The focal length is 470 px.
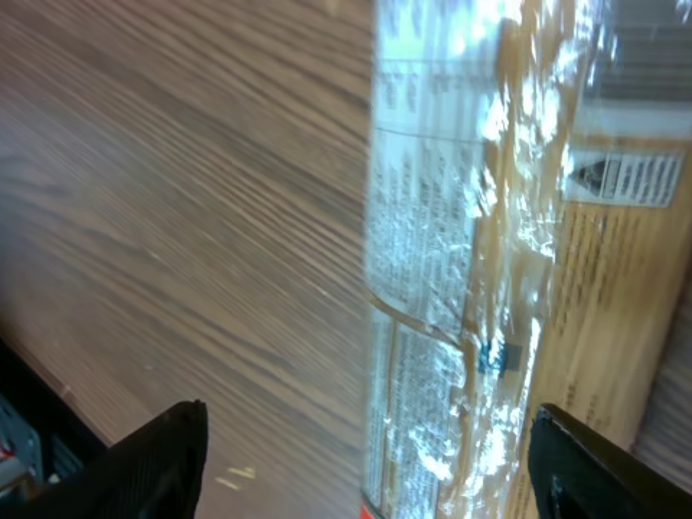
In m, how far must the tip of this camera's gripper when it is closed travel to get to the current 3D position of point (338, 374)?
0.111

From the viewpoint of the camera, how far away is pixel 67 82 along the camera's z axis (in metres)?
0.250

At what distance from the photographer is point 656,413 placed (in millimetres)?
135

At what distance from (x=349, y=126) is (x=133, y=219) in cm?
14.9

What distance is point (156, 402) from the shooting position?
0.306 meters

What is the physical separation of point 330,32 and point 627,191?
0.346ft

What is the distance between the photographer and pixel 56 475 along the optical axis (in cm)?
39.7

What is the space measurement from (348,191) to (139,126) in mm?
121

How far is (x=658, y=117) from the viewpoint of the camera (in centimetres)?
10.7

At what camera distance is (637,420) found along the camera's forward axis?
0.136 meters

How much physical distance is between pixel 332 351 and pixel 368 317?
0.028 metres

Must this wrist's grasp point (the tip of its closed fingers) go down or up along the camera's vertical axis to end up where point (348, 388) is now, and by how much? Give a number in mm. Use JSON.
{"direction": "down", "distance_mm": 22}

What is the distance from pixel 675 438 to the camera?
5.29 inches

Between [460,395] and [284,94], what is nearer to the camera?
[460,395]

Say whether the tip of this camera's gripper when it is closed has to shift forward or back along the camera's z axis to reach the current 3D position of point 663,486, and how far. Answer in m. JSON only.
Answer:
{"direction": "back", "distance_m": 0.036}

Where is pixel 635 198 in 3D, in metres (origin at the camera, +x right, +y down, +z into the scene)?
(0.072, -0.015, 0.113)

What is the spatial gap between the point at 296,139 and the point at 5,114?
0.232m

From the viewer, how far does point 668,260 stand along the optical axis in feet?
0.384

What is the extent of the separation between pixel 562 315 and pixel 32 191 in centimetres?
32.4

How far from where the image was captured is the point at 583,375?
0.132 m

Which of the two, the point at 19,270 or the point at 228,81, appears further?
the point at 19,270

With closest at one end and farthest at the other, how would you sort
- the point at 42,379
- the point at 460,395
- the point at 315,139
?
the point at 460,395 < the point at 315,139 < the point at 42,379

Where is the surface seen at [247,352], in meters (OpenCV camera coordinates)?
(-0.049, 0.046, 0.236)

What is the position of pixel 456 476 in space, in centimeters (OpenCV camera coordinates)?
(3.8, 7.5, 15.9)

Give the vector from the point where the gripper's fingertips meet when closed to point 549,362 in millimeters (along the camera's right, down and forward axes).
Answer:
(55, -4, 38)

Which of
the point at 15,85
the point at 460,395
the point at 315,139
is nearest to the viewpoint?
the point at 460,395

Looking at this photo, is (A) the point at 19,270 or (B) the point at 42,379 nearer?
(A) the point at 19,270
